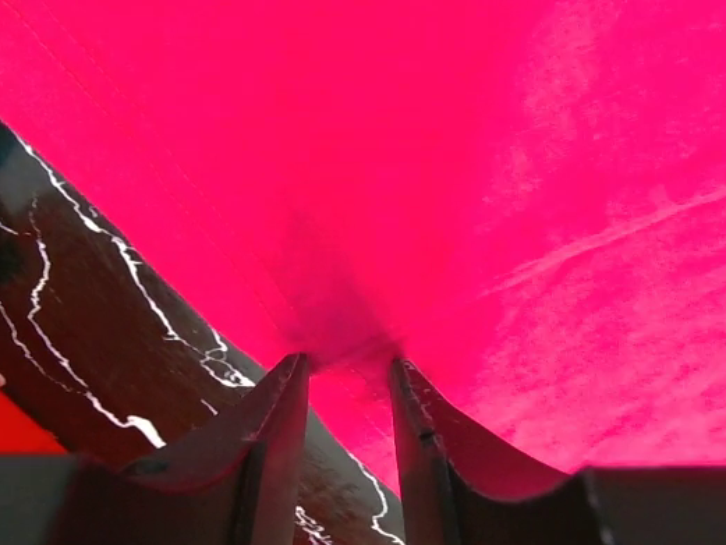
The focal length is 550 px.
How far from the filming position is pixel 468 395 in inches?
5.85

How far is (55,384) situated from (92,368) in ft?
0.07

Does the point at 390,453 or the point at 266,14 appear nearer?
the point at 266,14

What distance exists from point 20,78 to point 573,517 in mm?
143

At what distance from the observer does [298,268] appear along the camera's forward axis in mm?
138

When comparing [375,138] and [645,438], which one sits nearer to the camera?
[375,138]

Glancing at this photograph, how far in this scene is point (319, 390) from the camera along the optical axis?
0.15 m

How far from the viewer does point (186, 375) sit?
171 mm

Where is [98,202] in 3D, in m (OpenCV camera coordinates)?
(-0.068, -0.018, 0.138)

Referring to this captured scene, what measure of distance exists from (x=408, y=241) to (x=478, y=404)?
0.05 metres

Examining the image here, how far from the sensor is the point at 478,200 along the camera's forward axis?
122mm

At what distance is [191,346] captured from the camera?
0.540ft

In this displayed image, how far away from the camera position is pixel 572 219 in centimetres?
12.0

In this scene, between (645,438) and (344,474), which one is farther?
(344,474)

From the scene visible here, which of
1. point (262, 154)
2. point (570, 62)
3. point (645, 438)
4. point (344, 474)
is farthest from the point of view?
point (344, 474)

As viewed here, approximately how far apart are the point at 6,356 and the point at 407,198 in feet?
0.51

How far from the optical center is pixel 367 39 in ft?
0.36

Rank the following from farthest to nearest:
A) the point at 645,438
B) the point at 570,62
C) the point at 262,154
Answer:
1. the point at 645,438
2. the point at 262,154
3. the point at 570,62

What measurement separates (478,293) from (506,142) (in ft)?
0.12

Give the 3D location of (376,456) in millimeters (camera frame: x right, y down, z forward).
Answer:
(4, 57, 166)

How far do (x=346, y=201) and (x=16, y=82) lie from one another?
81 mm

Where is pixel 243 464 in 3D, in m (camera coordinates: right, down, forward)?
(-0.017, 0.027, 0.074)

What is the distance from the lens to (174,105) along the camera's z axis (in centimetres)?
12.2
